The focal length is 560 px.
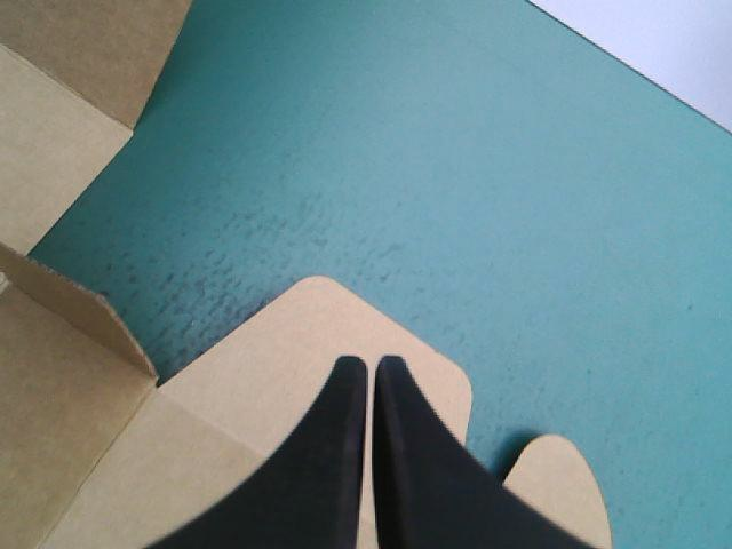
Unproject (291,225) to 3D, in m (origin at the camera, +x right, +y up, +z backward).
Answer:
(-0.043, 0.013, -0.333)

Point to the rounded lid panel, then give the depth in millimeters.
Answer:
(299, 332), 319 millimeters

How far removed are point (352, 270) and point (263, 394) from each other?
0.086 meters

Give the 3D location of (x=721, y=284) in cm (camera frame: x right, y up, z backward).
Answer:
(24.4, -2.5, -39.1)

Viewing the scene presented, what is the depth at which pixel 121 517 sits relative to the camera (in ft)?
0.926

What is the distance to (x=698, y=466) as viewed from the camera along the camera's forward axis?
1.176ft

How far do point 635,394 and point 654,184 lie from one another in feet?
0.473

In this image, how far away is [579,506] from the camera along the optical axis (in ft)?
1.100

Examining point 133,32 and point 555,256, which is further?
point 555,256

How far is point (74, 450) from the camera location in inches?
11.19

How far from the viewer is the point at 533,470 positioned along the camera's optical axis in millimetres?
334

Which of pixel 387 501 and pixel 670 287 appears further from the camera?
pixel 670 287

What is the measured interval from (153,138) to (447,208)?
18.0cm

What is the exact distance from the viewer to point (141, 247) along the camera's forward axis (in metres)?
0.313

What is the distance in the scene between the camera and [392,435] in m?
0.087

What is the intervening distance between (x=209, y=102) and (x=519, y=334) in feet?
0.771

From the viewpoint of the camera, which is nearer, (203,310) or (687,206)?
(203,310)

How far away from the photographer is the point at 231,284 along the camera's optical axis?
0.319 meters
